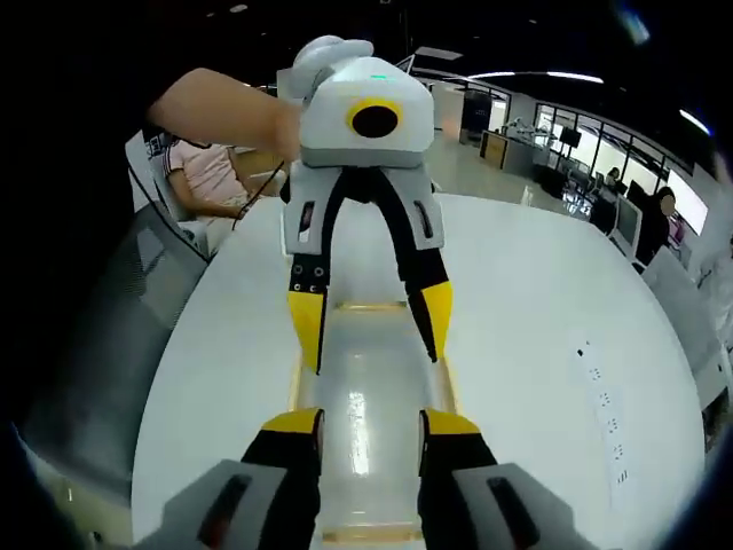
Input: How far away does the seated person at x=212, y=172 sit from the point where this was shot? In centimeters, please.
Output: approximately 79.7 cm
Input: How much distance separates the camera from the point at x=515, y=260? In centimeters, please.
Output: approximately 38.4 cm
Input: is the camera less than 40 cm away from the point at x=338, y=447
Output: yes
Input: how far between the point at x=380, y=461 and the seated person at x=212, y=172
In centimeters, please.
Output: approximately 115.2 cm
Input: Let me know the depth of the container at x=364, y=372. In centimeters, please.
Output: approximately 23.7 cm
